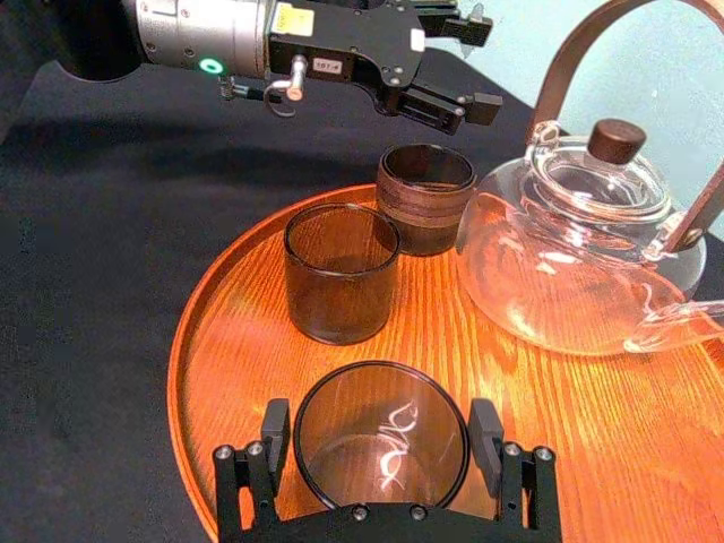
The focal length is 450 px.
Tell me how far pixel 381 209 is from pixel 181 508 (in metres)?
0.224

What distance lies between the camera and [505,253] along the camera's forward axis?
0.853ft

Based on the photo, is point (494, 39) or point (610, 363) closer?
point (610, 363)

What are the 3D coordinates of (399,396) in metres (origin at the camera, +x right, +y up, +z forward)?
(0.015, -0.052, 0.195)

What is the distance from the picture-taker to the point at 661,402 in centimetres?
25.3

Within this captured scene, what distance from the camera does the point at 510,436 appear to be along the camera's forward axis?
0.759ft

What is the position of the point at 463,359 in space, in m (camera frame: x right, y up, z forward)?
(0.059, -0.048, 0.267)

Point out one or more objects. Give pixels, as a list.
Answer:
- glass [380, 454]

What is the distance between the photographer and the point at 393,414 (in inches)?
7.87

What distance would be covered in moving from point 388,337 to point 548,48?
47.7 cm

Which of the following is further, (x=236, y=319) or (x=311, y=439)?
(x=236, y=319)

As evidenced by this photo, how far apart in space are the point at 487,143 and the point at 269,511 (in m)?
0.456

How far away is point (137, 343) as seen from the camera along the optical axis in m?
0.263

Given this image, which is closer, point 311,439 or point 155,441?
point 311,439

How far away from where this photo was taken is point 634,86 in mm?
452

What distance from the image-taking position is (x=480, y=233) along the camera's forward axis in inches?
10.78

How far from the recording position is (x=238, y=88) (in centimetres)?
33.1

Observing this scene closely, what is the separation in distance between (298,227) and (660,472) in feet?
0.758
